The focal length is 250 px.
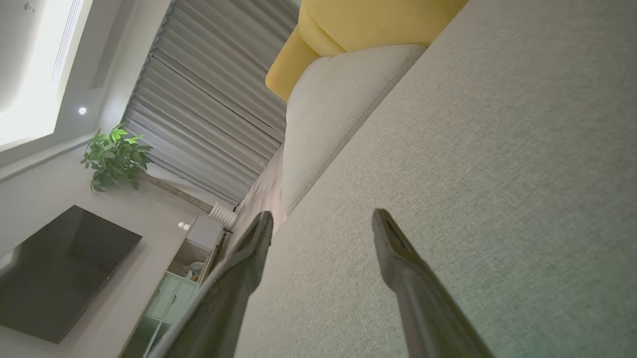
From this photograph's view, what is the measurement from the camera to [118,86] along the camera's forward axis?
3.23m

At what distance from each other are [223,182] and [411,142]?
4200 millimetres

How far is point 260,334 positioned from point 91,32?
3738 mm

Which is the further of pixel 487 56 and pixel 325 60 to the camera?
pixel 325 60

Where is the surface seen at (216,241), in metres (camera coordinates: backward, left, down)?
(-2.972, 1.237, 0.518)

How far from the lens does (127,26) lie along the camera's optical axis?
291.6cm

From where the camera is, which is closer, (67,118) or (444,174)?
(444,174)

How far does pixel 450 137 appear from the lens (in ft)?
0.70

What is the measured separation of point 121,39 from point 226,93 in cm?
136.4

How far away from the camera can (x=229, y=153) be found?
389.5cm

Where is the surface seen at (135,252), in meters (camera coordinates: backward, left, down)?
(-2.571, 1.954, 0.571)

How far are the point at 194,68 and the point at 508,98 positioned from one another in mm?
4000

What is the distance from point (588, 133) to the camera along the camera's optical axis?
13.2cm

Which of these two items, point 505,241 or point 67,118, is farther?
point 67,118

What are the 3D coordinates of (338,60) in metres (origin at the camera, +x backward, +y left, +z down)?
(-1.129, -0.090, -0.642)

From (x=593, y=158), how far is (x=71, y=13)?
3.51 meters

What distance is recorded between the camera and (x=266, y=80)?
2.71m

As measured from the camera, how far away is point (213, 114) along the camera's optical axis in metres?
3.60

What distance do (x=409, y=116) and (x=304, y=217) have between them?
21.3 cm

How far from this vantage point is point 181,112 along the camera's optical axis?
353.7cm

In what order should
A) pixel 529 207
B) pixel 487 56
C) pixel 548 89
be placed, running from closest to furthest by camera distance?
pixel 529 207
pixel 548 89
pixel 487 56

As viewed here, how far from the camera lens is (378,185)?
0.863 feet

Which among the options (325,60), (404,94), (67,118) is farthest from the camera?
(67,118)
